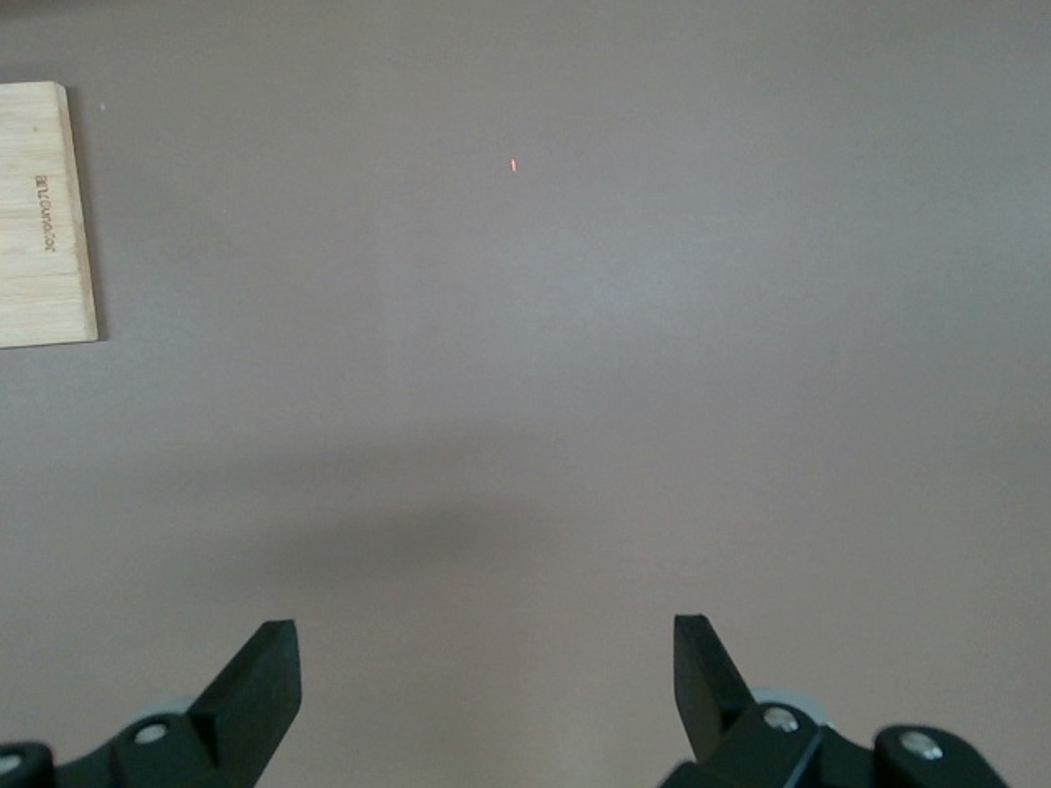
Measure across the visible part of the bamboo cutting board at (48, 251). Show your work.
True size ~ 24.4 cm
Endpoints: (48, 82), (48, 343)
Size in the image = 343 - 82 = 261 px
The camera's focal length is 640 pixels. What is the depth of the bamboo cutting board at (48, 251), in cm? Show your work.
Depth = focal length * true size / size in the image = 640 * 24.4 / 261 = 59.8 cm
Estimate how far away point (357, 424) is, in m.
0.629
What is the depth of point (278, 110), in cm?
60.4
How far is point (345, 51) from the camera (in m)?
0.600
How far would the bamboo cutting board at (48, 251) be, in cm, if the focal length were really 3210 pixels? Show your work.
Depth = focal length * true size / size in the image = 3210 * 24.4 / 261 = 300.1 cm
